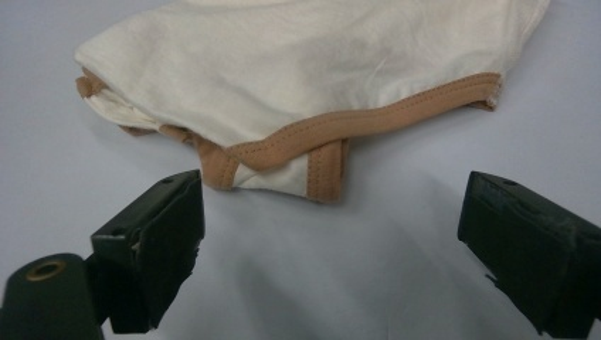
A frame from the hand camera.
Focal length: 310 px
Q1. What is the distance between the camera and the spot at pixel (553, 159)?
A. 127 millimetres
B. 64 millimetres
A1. A. 127 millimetres

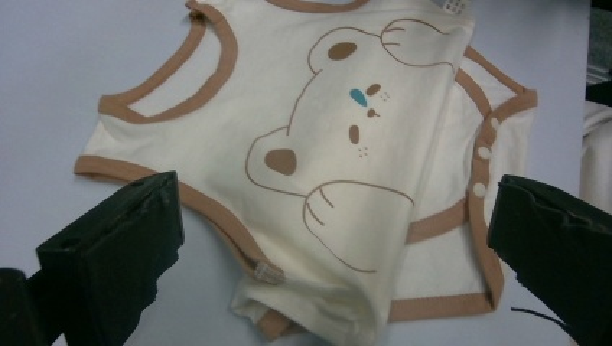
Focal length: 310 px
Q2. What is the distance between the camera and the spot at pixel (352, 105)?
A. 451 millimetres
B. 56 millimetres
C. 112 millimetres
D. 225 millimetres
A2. D. 225 millimetres

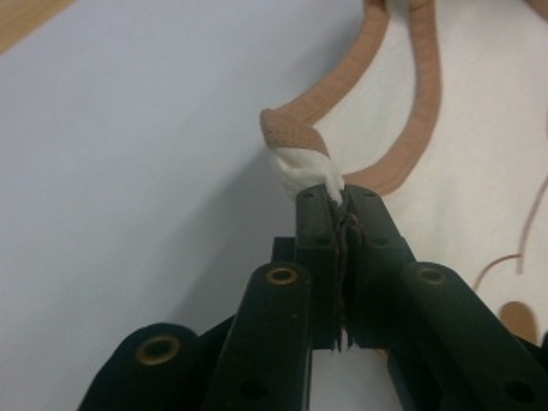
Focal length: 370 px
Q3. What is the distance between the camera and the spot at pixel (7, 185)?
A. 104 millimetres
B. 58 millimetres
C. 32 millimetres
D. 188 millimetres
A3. D. 188 millimetres

